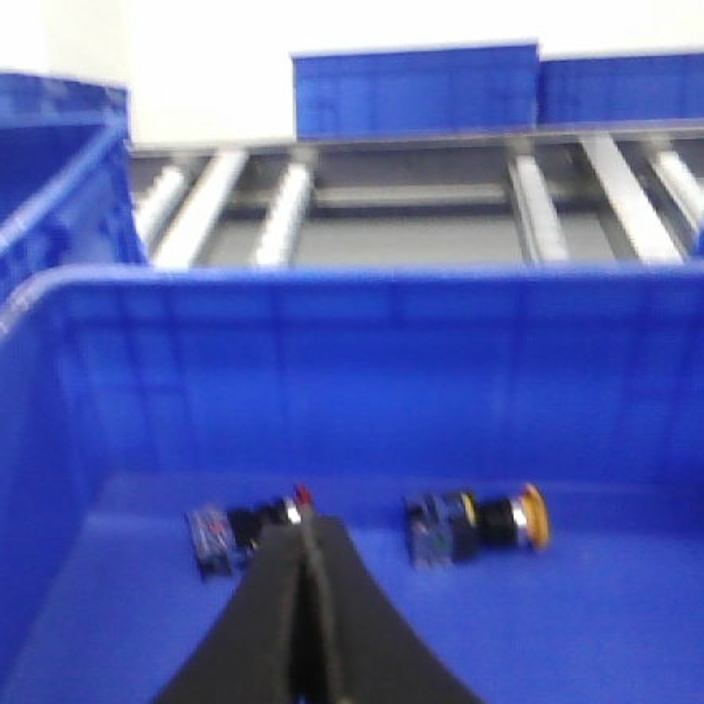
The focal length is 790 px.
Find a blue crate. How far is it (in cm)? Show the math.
Position in the image: (461, 88)
Edges: (296, 99), (535, 86)
Size in pixels = sqrt((535 - 296)^2 + (99 - 86)^2) = 239 px
Actual size: about 42.2 cm
Distance from the camera = focal length * actual size / size in pixels = 790 * 42.2 / 239 = 139.5 cm
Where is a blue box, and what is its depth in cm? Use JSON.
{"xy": [671, 87], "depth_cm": 166.1}
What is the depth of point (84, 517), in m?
0.514
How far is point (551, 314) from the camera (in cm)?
44.0
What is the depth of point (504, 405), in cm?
47.9
